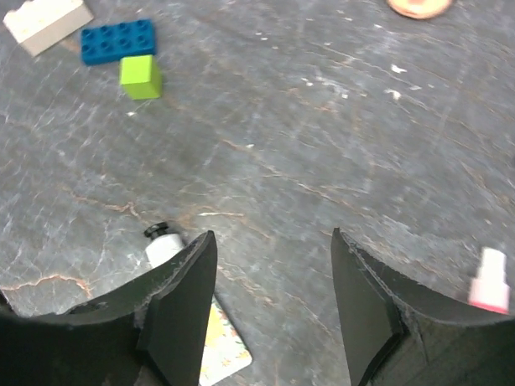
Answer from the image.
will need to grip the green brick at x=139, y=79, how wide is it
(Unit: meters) 0.032 meters
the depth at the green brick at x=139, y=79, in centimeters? 28.4 centimeters
